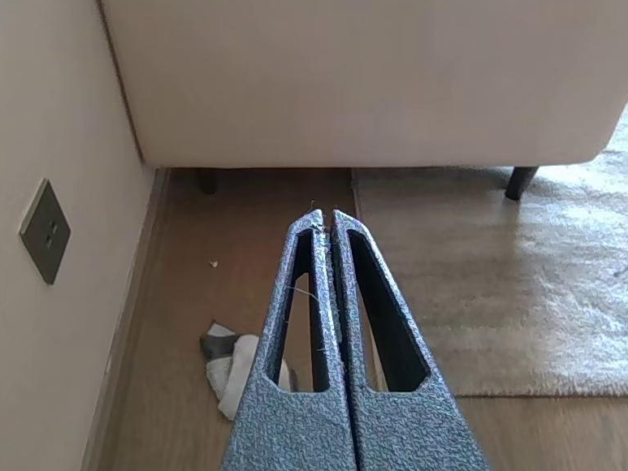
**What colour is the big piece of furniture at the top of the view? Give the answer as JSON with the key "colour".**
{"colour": "beige"}

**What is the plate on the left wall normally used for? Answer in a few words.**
Connecting plugs or cables

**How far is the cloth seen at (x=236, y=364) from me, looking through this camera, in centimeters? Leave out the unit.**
80.1

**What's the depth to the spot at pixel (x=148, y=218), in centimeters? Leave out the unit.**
98.3

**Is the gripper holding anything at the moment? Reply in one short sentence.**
No, its fingers are closed with no object between them.

